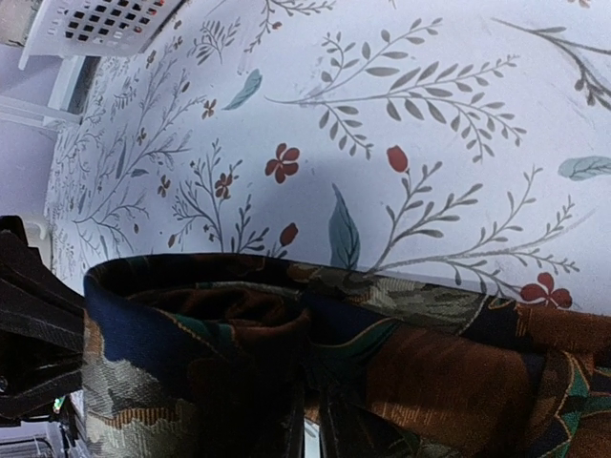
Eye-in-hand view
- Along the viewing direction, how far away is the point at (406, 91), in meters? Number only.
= 0.101
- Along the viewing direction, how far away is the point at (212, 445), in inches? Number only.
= 2.5
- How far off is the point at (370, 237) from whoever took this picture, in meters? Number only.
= 0.104
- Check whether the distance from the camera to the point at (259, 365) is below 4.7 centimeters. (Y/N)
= N.
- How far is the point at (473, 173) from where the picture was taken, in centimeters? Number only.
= 8.7
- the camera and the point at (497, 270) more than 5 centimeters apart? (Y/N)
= Y.
